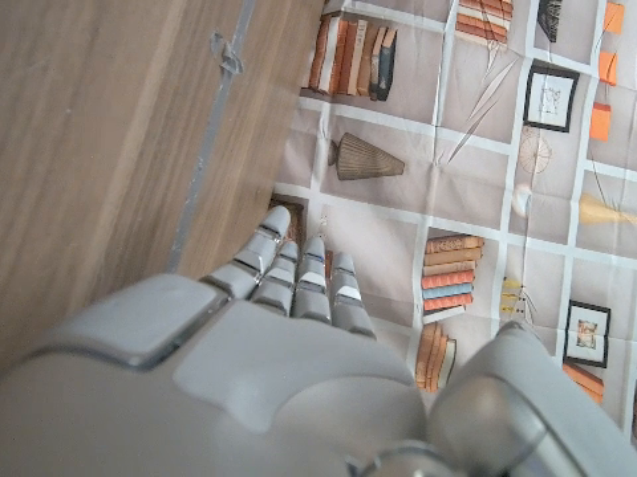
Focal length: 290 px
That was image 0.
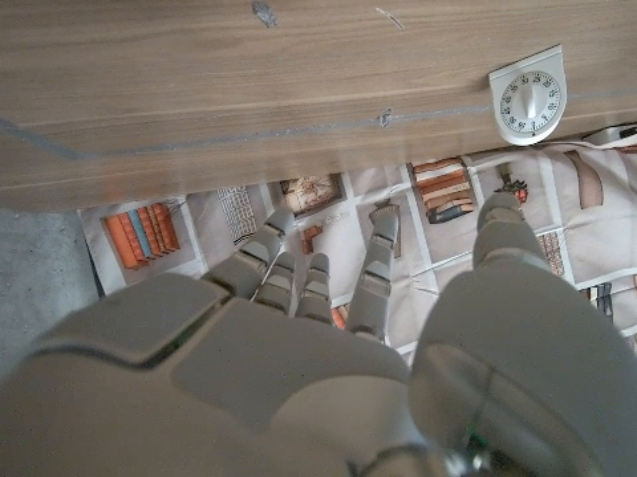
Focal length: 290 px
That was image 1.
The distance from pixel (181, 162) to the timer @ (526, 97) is 47.6cm.
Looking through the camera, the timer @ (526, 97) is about 33.3cm away.
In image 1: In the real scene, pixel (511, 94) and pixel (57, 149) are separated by 52.9cm, point to point.
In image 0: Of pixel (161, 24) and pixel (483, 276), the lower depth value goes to pixel (161, 24).
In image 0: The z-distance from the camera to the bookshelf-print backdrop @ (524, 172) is 50.8cm.
